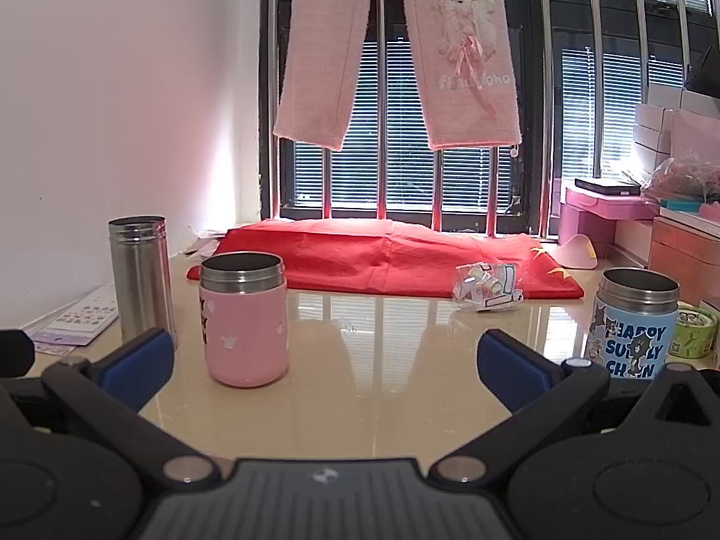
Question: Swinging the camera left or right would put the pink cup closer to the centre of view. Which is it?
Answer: left

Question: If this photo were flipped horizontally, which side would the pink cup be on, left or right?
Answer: right

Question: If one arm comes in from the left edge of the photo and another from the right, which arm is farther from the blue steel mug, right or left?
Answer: left

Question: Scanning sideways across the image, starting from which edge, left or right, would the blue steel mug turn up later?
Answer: left

